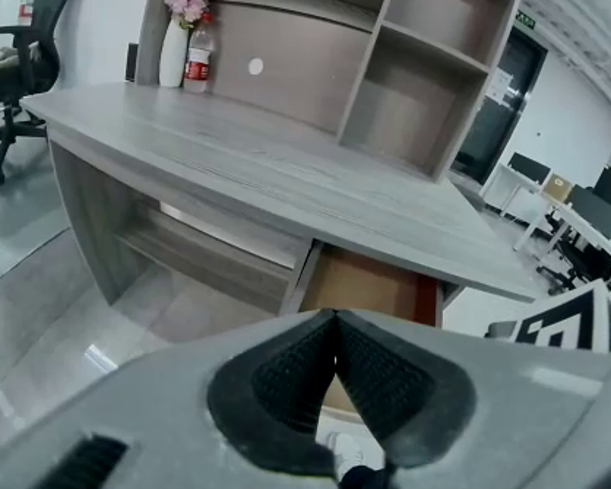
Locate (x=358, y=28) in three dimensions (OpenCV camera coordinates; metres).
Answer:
(0.116, -0.524, 0.370)

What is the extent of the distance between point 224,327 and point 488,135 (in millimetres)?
3956

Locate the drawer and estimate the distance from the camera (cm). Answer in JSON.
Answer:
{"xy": [372, 288], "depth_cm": 32.8}

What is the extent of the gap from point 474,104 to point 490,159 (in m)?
3.565

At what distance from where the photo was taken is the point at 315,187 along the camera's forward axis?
261mm

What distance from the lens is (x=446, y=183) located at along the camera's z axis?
0.473m

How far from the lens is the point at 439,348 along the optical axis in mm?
62

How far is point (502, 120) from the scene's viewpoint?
7.172ft

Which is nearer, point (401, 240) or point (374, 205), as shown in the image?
point (401, 240)

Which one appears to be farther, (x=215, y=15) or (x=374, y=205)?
(x=215, y=15)

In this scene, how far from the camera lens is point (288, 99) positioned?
532 millimetres

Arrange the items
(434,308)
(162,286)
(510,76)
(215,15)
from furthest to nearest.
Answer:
(510,76) → (162,286) → (215,15) → (434,308)

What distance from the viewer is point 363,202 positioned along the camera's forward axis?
0.267m

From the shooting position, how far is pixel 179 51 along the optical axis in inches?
17.70

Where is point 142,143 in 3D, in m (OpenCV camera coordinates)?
(-0.213, -0.118, 0.235)

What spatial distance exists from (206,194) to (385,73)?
524mm

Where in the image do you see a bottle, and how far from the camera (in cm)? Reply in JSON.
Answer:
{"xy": [199, 64], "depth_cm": 47.9}

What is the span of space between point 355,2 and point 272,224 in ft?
1.797

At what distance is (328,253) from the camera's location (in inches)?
13.39
